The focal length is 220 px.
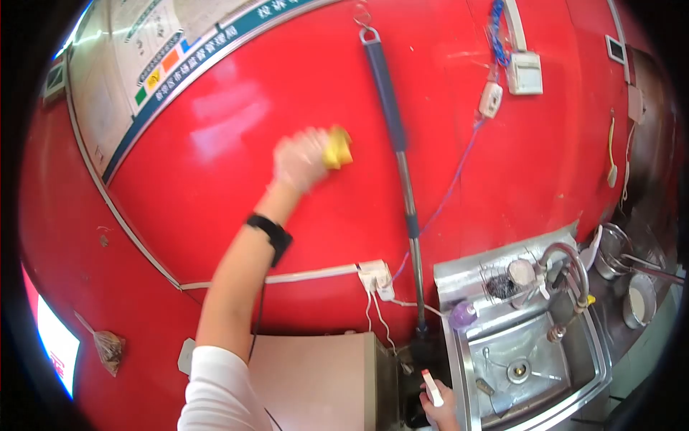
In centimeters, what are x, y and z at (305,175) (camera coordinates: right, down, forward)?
(-7.9, -6.0, 34.8)

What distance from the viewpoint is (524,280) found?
402 mm

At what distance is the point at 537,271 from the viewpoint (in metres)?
0.429

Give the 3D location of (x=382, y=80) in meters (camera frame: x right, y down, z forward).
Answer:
(0.043, -0.209, 0.302)

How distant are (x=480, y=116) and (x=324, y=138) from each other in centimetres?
30.0

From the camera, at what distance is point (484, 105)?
0.320 m

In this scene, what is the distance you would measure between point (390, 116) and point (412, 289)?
1.832 ft

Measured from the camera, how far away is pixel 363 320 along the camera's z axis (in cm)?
72.4

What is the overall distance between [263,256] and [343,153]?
0.206 metres

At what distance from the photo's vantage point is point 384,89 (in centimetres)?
31.0

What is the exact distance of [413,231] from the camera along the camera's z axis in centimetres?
48.0

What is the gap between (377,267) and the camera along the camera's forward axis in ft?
1.964

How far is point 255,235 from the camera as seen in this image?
29.1 cm

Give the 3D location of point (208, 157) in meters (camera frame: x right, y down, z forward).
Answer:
(-0.722, -0.274, 0.886)

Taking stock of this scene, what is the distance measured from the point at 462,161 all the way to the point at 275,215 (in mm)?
372

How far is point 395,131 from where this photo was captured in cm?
35.2

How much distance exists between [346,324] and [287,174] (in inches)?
24.30
